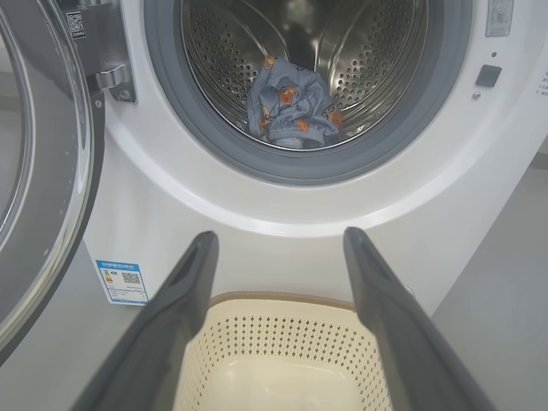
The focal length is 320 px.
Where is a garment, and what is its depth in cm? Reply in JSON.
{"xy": [291, 108], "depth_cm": 47.5}
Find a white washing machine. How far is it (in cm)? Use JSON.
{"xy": [78, 61], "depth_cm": 17.6}
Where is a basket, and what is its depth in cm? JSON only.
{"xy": [282, 364], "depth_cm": 49.4}
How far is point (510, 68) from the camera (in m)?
0.325
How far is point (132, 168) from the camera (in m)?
0.373
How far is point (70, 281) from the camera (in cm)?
55.9
